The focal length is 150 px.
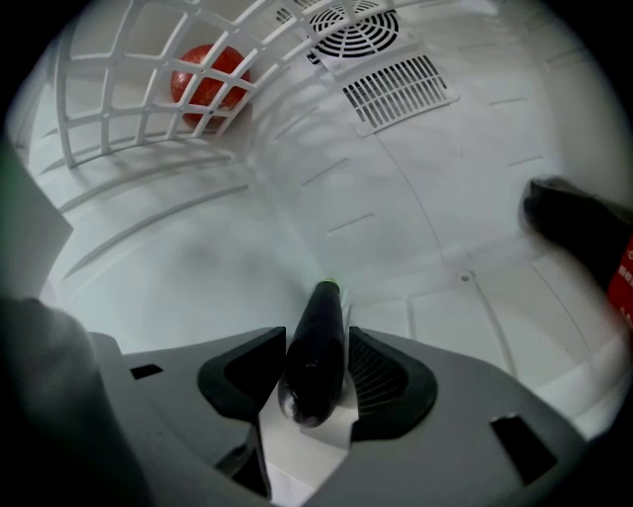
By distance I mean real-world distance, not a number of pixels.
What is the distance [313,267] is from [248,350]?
4.87 inches

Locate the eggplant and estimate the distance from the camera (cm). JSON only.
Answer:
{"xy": [317, 341], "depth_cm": 9.7}

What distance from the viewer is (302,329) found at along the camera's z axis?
4.10 inches

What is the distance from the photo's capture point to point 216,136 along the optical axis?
0.12 m

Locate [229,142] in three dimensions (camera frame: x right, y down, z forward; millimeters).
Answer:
(-99, -127, 132)

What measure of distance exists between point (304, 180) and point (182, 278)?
0.14 metres

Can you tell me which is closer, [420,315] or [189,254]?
[189,254]

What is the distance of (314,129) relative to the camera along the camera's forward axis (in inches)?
4.56

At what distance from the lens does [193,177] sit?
0.10 m

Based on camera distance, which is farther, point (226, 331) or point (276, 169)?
point (276, 169)

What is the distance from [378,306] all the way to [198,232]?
19.5 cm

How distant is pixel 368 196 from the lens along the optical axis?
0.426ft

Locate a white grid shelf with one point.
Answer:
[119,119]

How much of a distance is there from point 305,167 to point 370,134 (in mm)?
68

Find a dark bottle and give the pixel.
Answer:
(583, 233)

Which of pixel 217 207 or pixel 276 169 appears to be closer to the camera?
pixel 217 207

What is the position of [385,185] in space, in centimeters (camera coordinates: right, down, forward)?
(6.1, -6.1, 12.1)

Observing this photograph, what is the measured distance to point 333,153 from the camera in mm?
122

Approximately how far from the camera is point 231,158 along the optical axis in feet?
0.44

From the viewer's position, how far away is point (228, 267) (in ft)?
0.38
